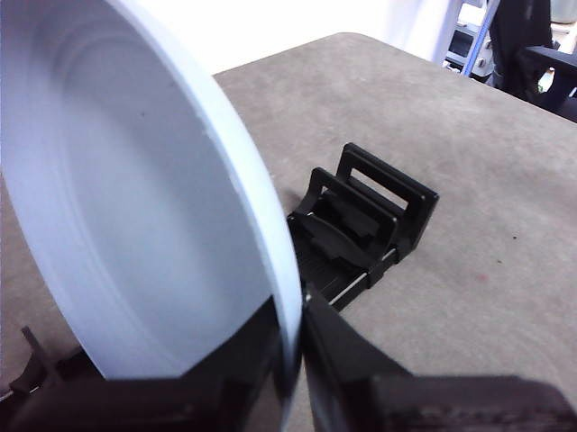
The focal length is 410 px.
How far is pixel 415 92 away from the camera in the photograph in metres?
0.741

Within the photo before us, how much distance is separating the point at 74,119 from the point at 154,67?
6.7 centimetres

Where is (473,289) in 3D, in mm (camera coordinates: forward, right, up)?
(426, 185, -76)

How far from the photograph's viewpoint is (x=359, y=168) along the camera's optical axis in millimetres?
451

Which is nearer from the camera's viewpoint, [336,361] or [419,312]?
[336,361]

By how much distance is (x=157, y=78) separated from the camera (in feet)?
0.435

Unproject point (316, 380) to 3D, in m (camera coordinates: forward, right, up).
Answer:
(0.094, 0.005, -0.038)

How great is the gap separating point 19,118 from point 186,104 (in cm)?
10.3

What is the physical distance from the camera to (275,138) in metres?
0.593

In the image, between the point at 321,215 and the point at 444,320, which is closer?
the point at 444,320

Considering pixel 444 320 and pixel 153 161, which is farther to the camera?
pixel 444 320

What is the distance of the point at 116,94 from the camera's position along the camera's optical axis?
0.499 ft

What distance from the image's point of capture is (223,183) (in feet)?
0.440

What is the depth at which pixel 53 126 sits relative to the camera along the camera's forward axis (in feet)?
0.599

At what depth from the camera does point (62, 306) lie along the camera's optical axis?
207mm

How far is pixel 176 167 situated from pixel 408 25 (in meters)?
1.170

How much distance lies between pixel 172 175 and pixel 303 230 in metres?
0.296
